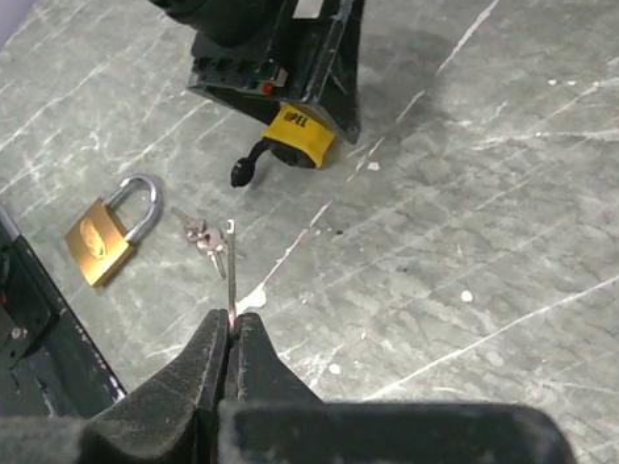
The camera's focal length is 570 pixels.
### How long is the brass padlock, as best you can tell in cm?
10.2 centimetres

